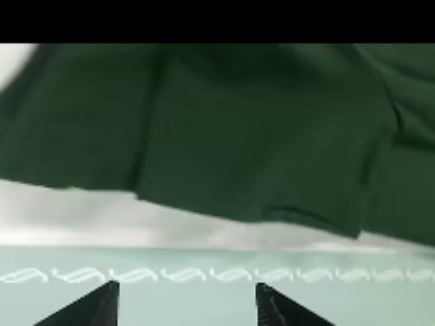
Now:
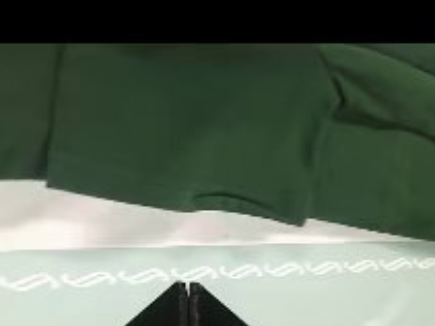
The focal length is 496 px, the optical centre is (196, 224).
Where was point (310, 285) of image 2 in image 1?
[339, 291]
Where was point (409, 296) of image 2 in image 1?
[433, 306]
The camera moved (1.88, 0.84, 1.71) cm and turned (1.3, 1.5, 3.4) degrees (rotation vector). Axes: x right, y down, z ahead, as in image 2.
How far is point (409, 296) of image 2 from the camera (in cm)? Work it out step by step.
Match in image 1: (433, 306)
Lens distortion: small
Without the rotation = (433, 306) rotated by (-1.3, -1.5, -3.4) degrees = (423, 303)
Disparity in x = 423 - 409 = 14 px
Pixels from centre = 423 - 196 = 227 px
Depth = (focal length * move right - pixels from centre * move ahead) / disparity = (496 * 1.88 - 227 * 1.71) / 14 = (932.48 - 388.17) / 14 = 544.31 / 14 = 38.9 cm
